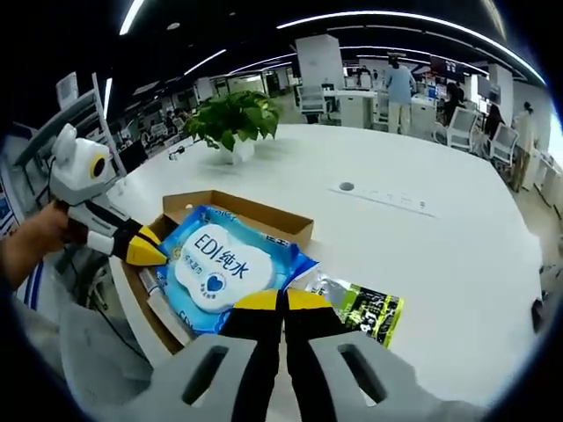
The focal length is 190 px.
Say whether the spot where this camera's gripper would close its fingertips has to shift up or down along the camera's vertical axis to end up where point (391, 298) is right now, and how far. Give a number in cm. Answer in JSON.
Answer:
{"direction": "down", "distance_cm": 8.5}

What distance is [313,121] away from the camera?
3291 millimetres

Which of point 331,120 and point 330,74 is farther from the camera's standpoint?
point 330,74

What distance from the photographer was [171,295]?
5.47 inches

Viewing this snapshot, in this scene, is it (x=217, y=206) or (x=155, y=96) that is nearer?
(x=217, y=206)

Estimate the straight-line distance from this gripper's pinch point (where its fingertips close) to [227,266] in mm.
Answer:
61

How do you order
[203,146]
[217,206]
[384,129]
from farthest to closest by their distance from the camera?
1. [384,129]
2. [203,146]
3. [217,206]

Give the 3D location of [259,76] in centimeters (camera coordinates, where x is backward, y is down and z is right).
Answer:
(-502.4, -434.7, -74.3)

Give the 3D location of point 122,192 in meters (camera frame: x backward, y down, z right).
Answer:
(-0.864, -0.100, -1.029)

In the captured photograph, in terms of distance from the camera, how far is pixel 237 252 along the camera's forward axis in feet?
0.513

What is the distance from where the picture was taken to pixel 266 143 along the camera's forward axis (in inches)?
33.66

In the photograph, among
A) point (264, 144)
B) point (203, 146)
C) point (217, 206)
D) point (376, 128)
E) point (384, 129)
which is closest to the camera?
point (217, 206)

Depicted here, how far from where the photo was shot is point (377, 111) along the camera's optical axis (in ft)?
7.634

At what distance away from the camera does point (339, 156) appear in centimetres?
62.6

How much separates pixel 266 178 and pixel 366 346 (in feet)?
1.835

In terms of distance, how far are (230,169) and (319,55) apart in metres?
5.428

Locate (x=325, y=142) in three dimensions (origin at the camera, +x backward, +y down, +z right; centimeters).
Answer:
(-74.8, -27.8, 18.3)

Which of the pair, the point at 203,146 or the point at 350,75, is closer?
the point at 203,146

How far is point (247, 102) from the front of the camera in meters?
0.573

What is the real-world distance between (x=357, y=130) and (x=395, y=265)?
0.770 metres

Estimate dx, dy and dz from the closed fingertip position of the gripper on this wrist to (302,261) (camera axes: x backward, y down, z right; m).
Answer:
(-0.007, -0.015, 0.004)

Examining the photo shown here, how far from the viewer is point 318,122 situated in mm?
3246

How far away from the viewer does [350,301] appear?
241 millimetres

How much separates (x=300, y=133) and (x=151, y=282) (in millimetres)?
899

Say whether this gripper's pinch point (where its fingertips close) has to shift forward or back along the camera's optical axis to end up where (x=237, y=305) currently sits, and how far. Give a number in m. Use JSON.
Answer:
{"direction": "back", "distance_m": 0.042}

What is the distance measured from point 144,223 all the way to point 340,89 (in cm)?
549.1

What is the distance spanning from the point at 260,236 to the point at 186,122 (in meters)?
0.671
